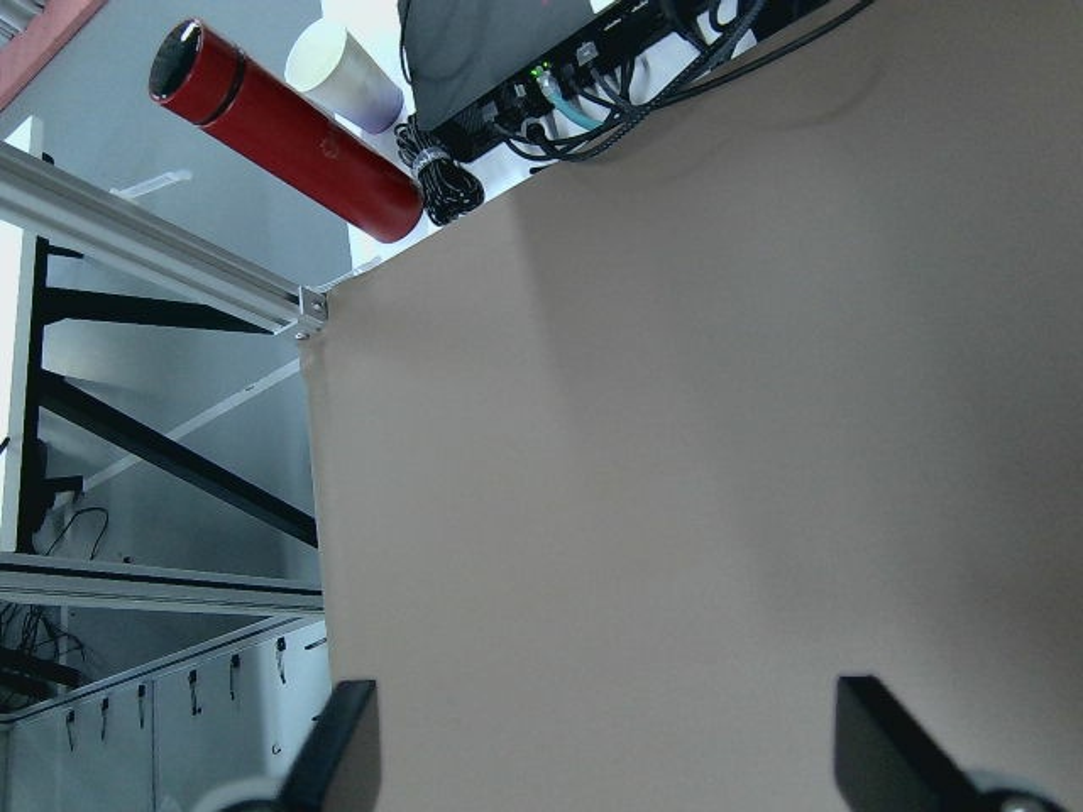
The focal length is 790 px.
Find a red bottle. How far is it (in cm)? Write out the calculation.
Location: (288, 131)
Endpoints: (160, 47), (407, 230)
Size in the image = √((407 − 160)² + (230 − 47)²) = 307 px
Real size ≈ 22.8 cm
Distance from the camera = focal length × real size ÷ size in the image = 790 × 22.8 ÷ 307 = 58.7 cm
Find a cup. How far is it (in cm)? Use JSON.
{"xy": [346, 76], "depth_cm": 68.5}
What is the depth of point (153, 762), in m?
1.557
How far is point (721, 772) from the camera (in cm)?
39.0
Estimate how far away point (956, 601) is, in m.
0.359
